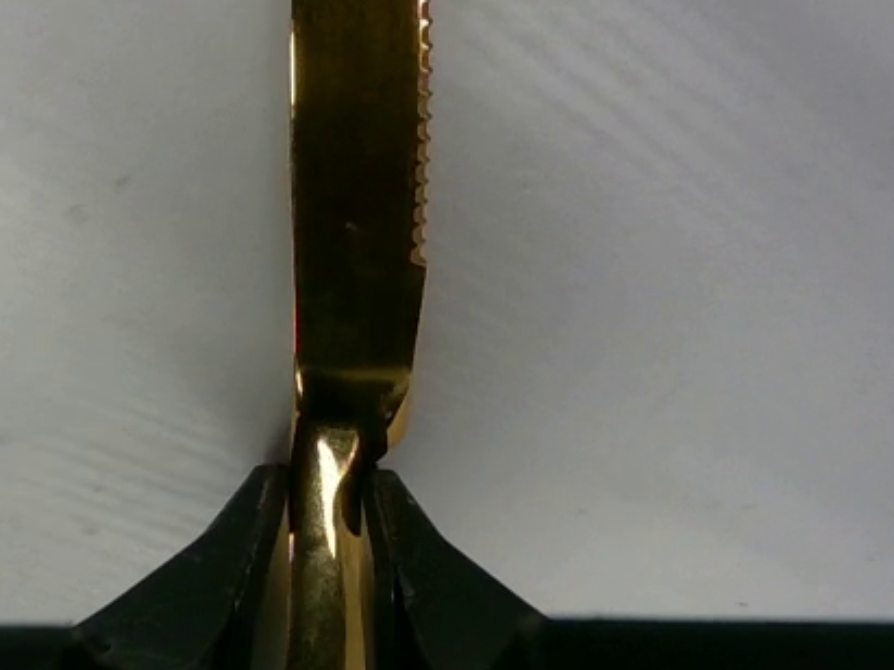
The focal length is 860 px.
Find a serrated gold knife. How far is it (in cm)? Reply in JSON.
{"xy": [362, 44], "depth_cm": 10.3}
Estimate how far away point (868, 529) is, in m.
0.171
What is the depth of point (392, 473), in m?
0.146
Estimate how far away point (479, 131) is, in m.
0.118
